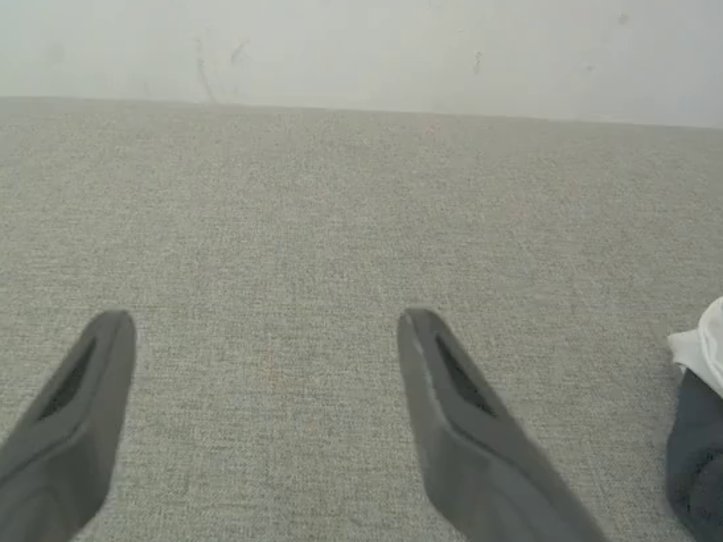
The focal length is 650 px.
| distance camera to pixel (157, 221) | 318 mm |
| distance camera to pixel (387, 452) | 220 mm |
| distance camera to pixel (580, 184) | 369 mm |
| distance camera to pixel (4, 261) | 286 mm |
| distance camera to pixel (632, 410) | 242 mm |
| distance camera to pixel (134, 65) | 609 mm |
